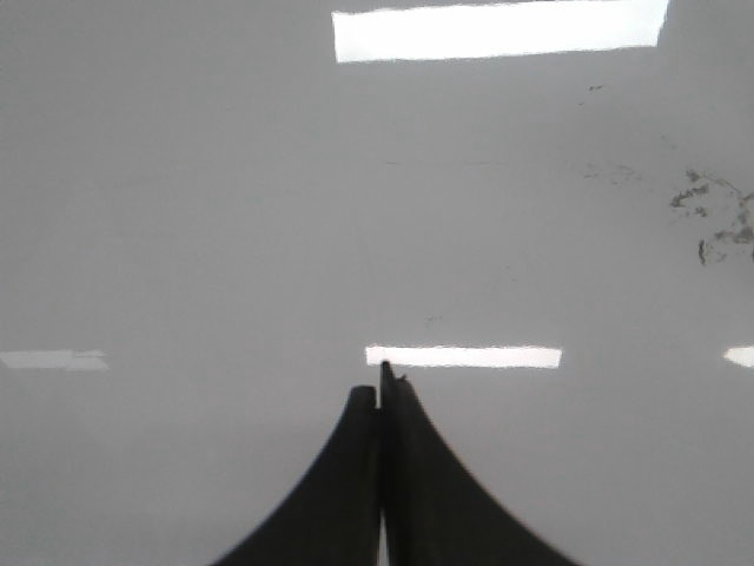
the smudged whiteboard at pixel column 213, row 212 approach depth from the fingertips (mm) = 247
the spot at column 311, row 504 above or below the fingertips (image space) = below
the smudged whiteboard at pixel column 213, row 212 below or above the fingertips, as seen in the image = above
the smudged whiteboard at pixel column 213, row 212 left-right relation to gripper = left
